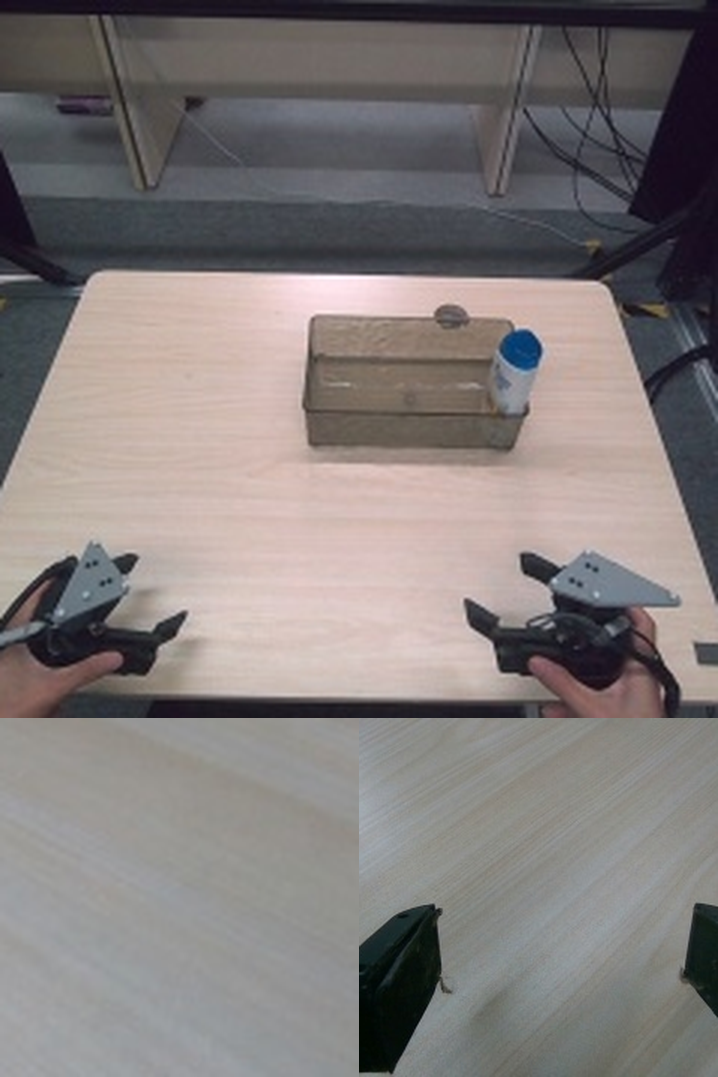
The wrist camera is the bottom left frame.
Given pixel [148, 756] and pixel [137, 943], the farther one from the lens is pixel [148, 756].
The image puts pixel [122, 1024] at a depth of 7 inches.
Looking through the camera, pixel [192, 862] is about 8 inches away.
